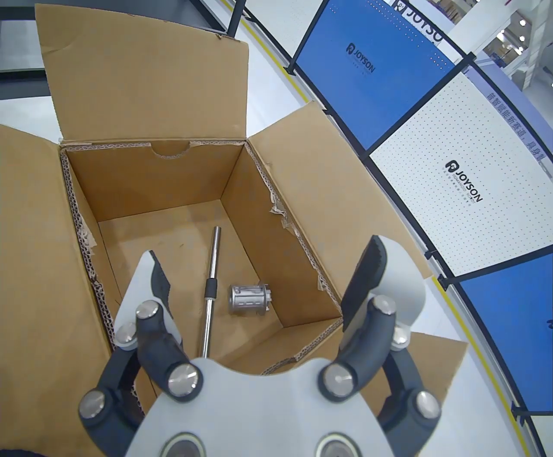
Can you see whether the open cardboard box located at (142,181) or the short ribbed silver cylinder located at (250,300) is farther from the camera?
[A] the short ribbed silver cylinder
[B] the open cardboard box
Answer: A
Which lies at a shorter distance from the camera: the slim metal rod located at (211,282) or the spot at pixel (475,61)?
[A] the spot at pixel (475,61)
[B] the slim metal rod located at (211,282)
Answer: B
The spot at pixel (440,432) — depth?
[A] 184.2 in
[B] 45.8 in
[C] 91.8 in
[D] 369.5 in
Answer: B
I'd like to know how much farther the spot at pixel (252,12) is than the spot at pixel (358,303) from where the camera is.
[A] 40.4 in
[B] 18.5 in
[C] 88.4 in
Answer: C
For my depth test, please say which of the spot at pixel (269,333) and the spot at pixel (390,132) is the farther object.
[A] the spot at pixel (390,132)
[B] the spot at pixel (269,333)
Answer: A
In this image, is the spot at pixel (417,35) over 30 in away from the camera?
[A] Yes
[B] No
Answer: A
